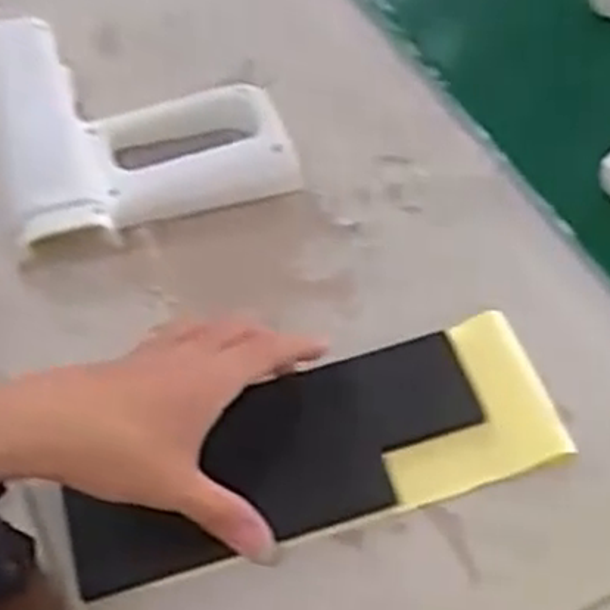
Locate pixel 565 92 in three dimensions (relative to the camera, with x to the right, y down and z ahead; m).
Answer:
(0.262, -0.214, 1.034)

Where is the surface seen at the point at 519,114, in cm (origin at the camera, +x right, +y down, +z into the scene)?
(23.1, -20.6, 111.1)

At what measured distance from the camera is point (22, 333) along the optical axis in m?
0.625

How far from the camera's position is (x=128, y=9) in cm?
82.5

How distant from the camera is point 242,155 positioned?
657 millimetres

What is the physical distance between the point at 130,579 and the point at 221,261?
0.681ft

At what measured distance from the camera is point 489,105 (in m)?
1.128

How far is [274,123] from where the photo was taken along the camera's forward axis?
0.668m

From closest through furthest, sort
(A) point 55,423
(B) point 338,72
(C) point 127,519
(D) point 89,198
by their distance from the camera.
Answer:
(A) point 55,423, (C) point 127,519, (D) point 89,198, (B) point 338,72

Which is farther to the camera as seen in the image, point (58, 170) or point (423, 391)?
point (58, 170)

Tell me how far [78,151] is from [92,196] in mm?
48

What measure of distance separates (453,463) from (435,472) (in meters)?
0.011

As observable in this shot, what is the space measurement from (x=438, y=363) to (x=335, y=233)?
120 millimetres

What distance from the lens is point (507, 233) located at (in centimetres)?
63.3

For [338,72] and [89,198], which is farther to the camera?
[338,72]

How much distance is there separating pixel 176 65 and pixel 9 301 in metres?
0.232

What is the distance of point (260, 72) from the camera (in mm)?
742

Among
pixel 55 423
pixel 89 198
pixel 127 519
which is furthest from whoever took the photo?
pixel 89 198

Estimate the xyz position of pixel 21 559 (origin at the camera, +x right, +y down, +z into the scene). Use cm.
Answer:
(-11.8, 10.6, 44.4)

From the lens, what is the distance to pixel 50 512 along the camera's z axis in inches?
21.77

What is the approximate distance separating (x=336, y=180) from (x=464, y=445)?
20.7 centimetres

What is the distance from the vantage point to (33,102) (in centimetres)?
70.0
